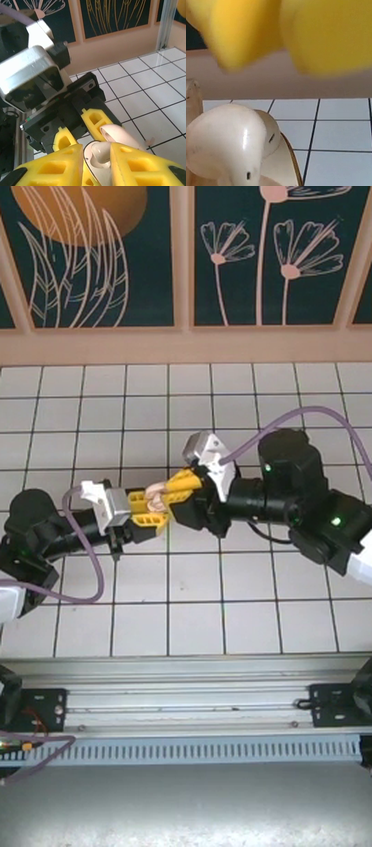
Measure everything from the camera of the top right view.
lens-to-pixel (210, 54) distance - 797 mm
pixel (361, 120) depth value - 619 mm
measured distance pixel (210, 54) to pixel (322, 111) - 316 mm
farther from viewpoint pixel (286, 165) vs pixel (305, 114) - pixel (305, 114)
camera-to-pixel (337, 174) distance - 485 mm
